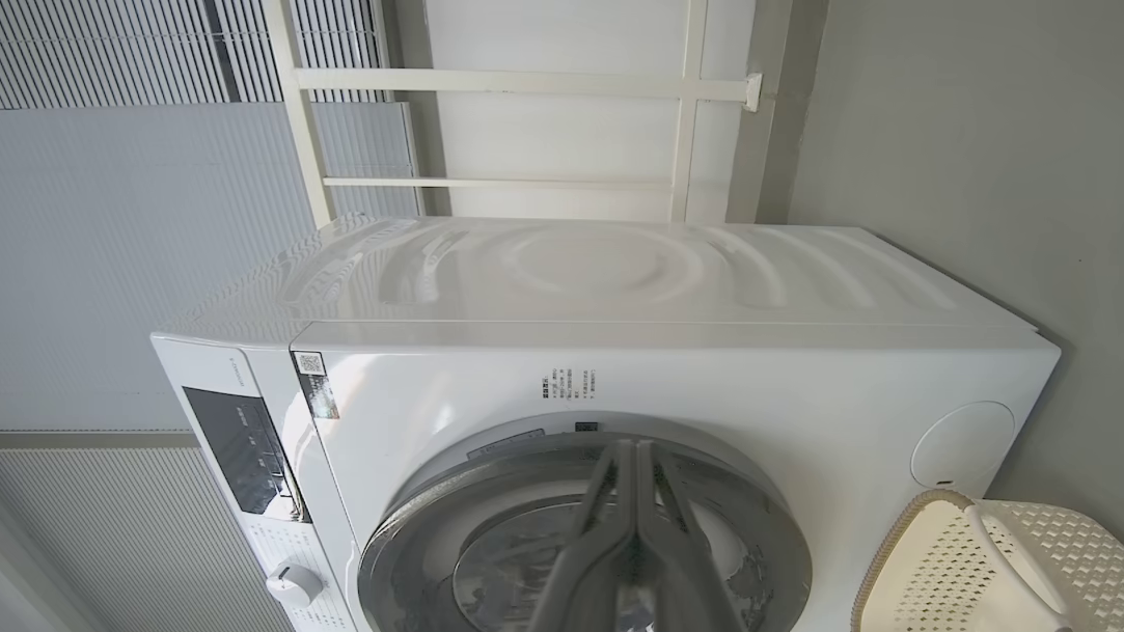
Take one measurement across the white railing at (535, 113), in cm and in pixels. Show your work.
Actual size ≈ 76.4 cm
Endpoints: (288, 113), (694, 113)
Size in the image = 694 − 288 = 406 px
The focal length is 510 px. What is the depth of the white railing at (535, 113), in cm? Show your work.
Depth = focal length × actual size ÷ size in the image = 510 × 76.4 ÷ 406 = 96.0 cm
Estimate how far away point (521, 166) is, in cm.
109.4
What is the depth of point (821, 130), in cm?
92.2
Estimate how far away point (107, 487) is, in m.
1.437
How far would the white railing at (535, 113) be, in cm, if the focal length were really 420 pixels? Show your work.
Depth = focal length × actual size ÷ size in the image = 420 × 76.4 ÷ 406 = 79.0 cm
